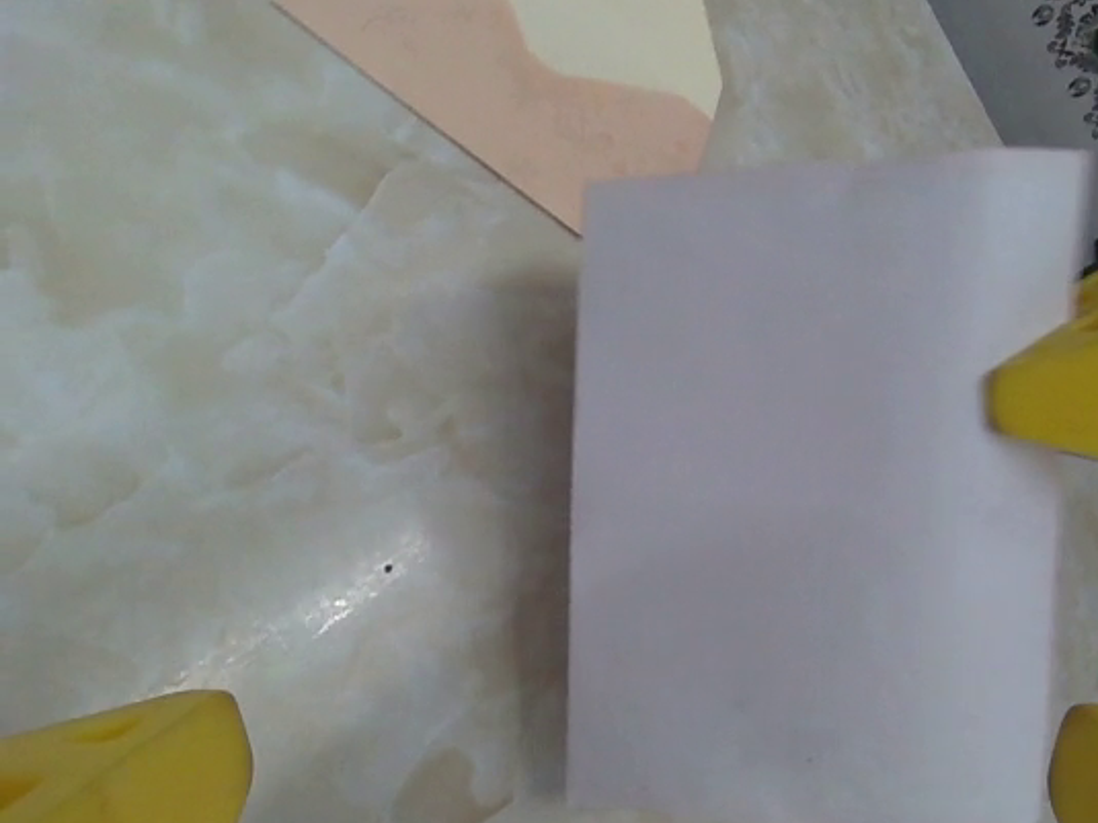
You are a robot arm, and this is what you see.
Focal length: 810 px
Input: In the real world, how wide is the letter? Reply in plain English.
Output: Best guess: 12.0 cm.
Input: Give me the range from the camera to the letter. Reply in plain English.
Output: Approximately 19.2 cm.
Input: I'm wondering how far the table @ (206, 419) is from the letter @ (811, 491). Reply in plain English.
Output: 15.6 cm or so.
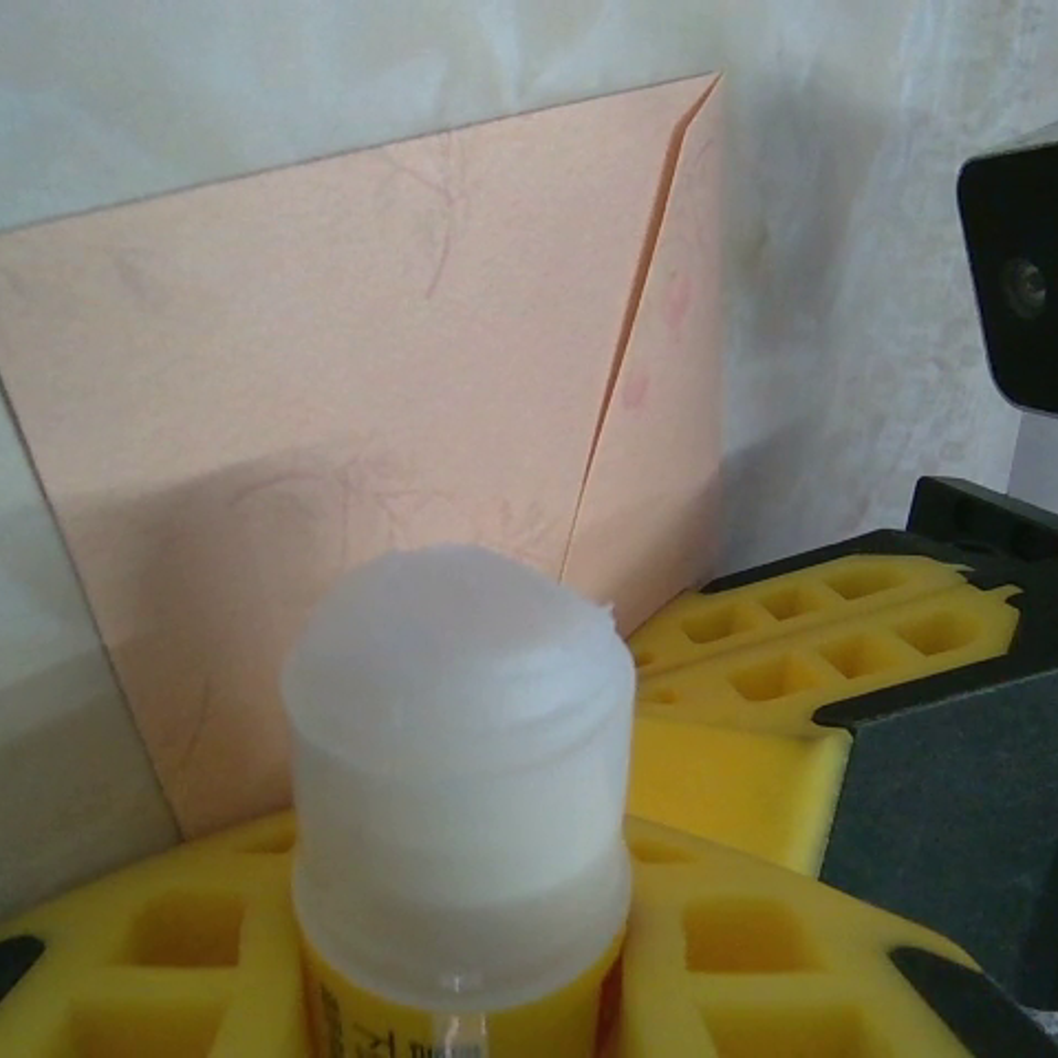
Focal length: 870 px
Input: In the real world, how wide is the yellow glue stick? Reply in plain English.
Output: Best guess: 2.1 cm.
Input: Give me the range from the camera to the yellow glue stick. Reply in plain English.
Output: Approximately 4.8 cm.
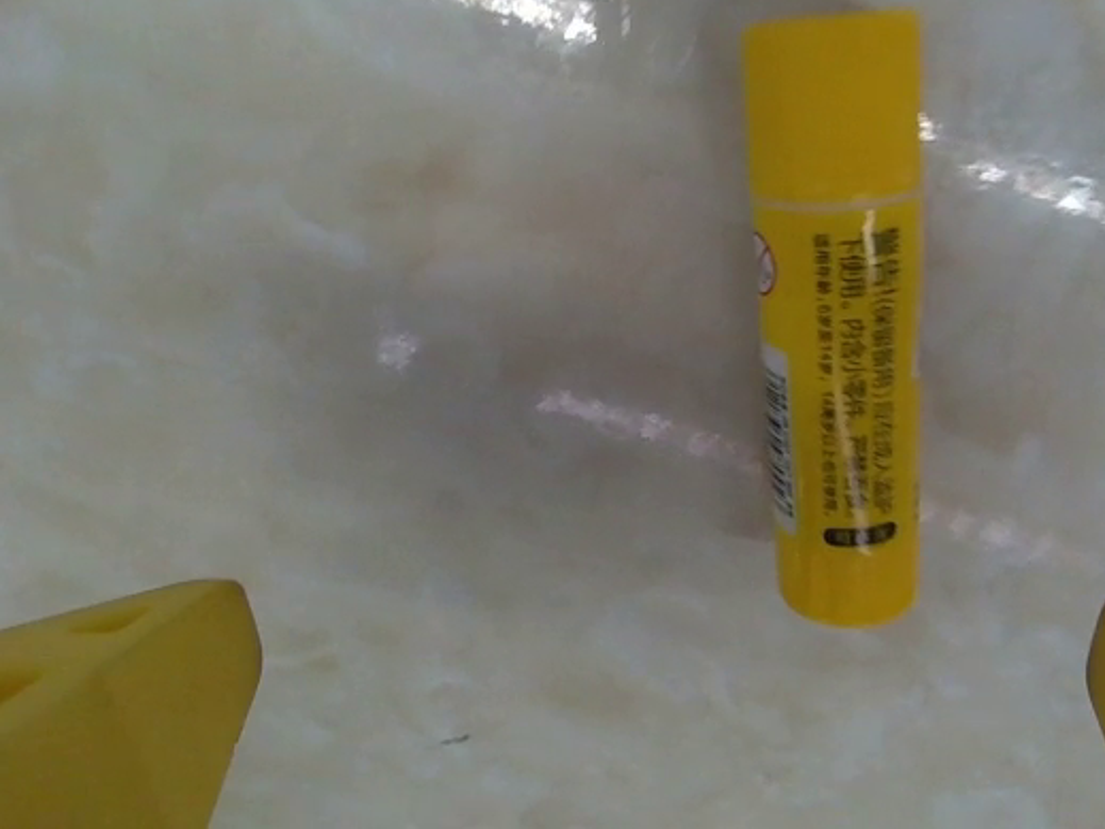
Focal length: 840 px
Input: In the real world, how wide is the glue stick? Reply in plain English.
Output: Best guess: 2.4 cm.
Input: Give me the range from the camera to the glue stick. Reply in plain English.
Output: Approximately 12.2 cm.
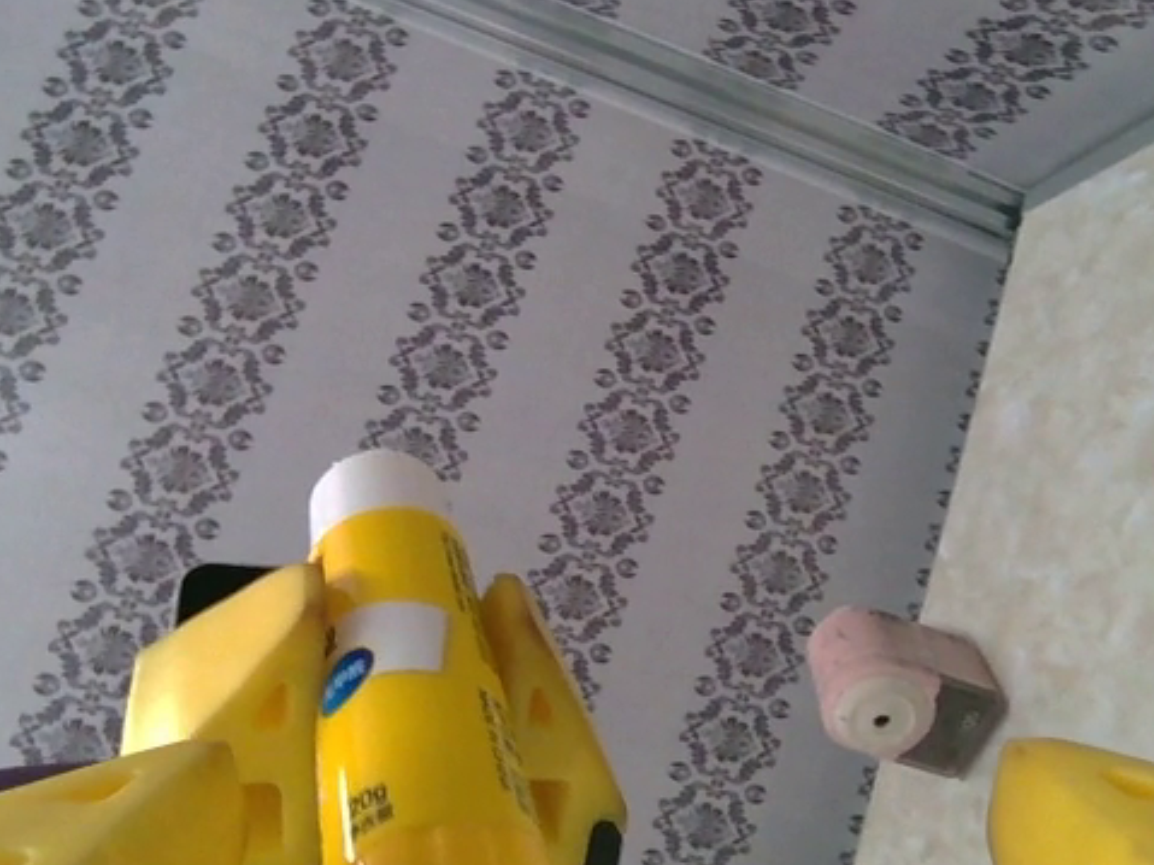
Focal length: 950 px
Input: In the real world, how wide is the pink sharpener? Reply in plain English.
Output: Best guess: 9.9 cm.
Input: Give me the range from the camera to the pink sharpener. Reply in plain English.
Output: Approximately 46.9 cm.
